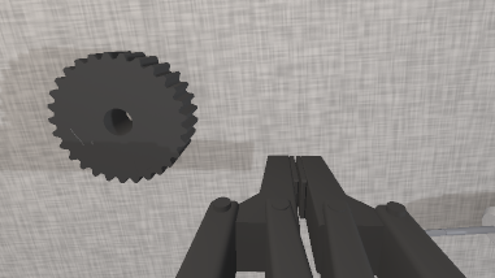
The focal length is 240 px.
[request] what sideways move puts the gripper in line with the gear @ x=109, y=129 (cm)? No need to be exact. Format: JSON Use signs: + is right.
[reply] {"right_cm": -7}
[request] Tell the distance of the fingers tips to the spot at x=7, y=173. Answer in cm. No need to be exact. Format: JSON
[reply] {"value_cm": 14}
